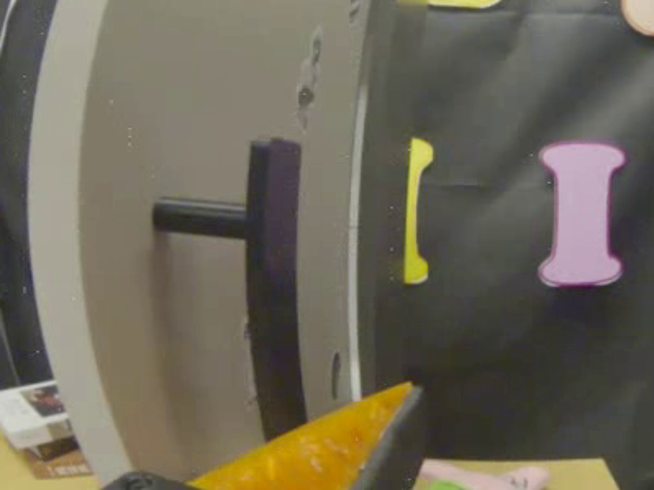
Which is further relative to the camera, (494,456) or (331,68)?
(494,456)

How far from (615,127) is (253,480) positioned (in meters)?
1.006

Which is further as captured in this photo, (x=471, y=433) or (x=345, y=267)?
(x=471, y=433)

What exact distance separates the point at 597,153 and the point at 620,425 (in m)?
0.682

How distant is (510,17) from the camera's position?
91.0 centimetres

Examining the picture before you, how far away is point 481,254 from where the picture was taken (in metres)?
1.002

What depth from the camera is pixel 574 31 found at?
0.878 meters

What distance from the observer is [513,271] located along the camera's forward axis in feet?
3.239

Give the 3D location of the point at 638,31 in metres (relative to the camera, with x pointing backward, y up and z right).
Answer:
(-0.833, 0.493, 0.591)

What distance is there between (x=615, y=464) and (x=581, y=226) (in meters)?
0.644

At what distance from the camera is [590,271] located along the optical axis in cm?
92.7

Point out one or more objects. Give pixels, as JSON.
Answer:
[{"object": "small printed box", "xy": [38, 425]}, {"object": "cabinet door", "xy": [205, 130]}]

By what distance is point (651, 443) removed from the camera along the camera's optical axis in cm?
93.7

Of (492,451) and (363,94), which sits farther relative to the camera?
(492,451)

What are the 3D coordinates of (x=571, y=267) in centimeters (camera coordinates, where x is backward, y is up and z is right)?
(-93.9, -5.7, 46.4)

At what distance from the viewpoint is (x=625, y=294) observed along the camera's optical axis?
92.3 cm

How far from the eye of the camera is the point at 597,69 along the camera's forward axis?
87.9 centimetres

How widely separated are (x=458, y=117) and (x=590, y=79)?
281 millimetres
